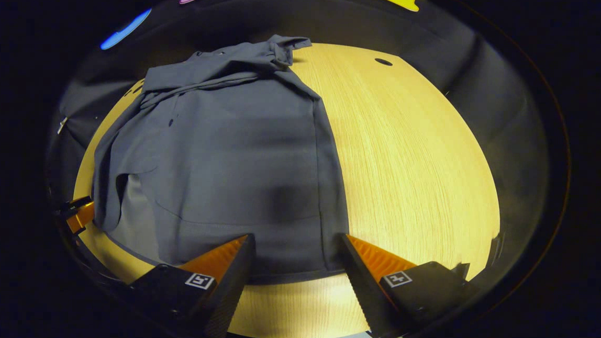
[request] Tell me the distance from the camera to the shirt located at <220, 160>.
[reply] 0.171 m.
[request] Depth to the point at <296, 168>, please.
[reply] 0.169 m.
[request] Kindly provide the distance between the shirt located at <220, 160> and the table located at <409, 160>.
[reply] 0.232 m.
